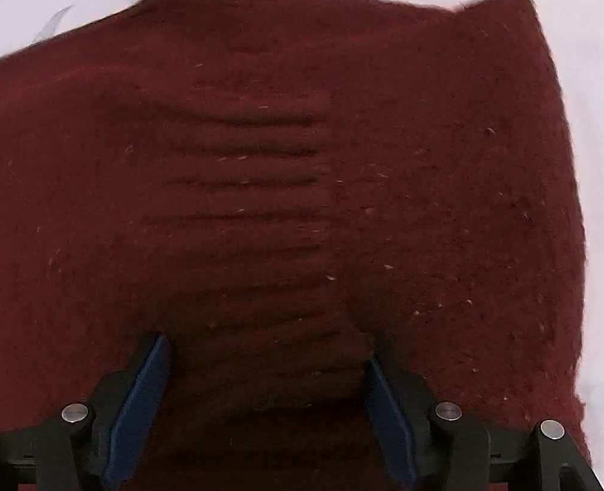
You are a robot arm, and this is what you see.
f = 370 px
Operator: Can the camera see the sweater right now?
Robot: yes
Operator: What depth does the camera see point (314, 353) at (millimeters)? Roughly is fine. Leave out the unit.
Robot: 110
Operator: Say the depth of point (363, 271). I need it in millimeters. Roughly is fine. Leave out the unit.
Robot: 115
